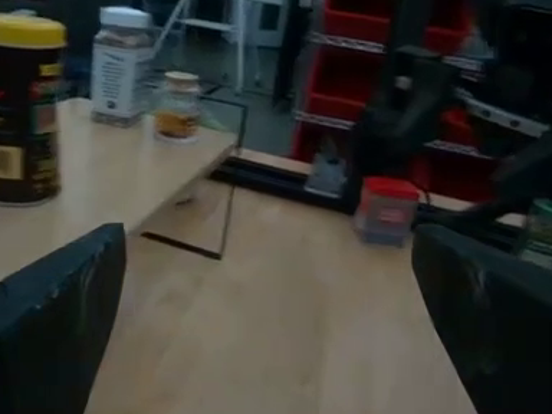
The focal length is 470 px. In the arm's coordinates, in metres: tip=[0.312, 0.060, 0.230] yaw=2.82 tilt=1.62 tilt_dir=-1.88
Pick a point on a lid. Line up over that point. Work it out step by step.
Lid: at (12, 30)
Where the gripper would land: below the image
Offset right in the image ≈ -0.134 m
Offset up in the image ≈ 0.158 m
Image right, in the arm's axes = (cos(yaw), sin(yaw)) = (cos(2.82), sin(2.82)) = (-0.949, 0.316)
Image up, in the arm's axes = (-sin(yaw), cos(yaw)) = (-0.316, -0.949)
Move = offset right × image right + offset up × image up = -0.134 × (-0.949, 0.316) + 0.158 × (-0.316, -0.949) = (0.077, -0.192) m
Goal = tip + move = (0.312, 0.060) + (0.077, -0.192) = (0.389, -0.132) m
Length of the move = √(0.077² + (-0.192)²) = 0.207 m
Already lined up (within 0.02 m)? 0.207 ≥ 0.02, so no
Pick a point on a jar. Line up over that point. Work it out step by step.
Jar: at (177, 112)
Where the gripper would land: below the image
Offset right in the image ≈ -0.053 m
Offset up in the image ≈ 0.314 m
Image right, in the arm's axes = (cos(yaw), sin(yaw)) = (cos(2.82), sin(2.82)) = (-0.949, 0.316)
Image up, in the arm's axes = (-sin(yaw), cos(yaw)) = (-0.316, -0.949)
Move = offset right × image right + offset up × image up = -0.053 × (-0.949, 0.316) + 0.314 × (-0.316, -0.949) = (-0.049, -0.315) m
Goal = tip + move = (0.312, 0.060) + (-0.049, -0.315) = (0.263, -0.255) m
Length of the move = √((-0.049)² + (-0.315)²) = 0.319 m
Already lined up (within 0.02 m)? 0.319 ≥ 0.02, so no
